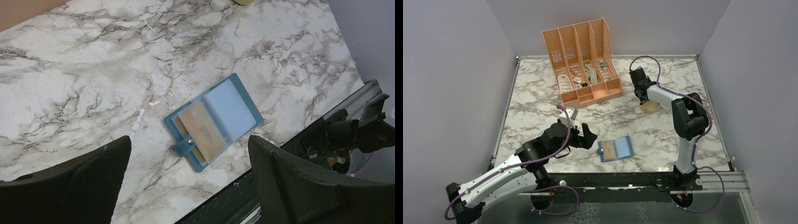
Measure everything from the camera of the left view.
Along its longest axis, the tan credit card at x=202, y=133 measures 92 millimetres.
